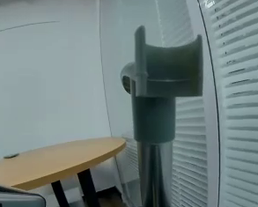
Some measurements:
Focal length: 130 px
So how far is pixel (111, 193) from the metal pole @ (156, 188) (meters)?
My estimate is 1.358 m.
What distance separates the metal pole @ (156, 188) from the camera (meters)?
Around 0.066 m.
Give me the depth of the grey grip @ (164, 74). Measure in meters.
It's 0.066 m away.
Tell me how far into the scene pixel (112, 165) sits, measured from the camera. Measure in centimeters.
Somewhere near 114.7 cm.
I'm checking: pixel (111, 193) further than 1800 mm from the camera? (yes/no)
No.
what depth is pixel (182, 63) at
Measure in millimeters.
Around 65 mm.
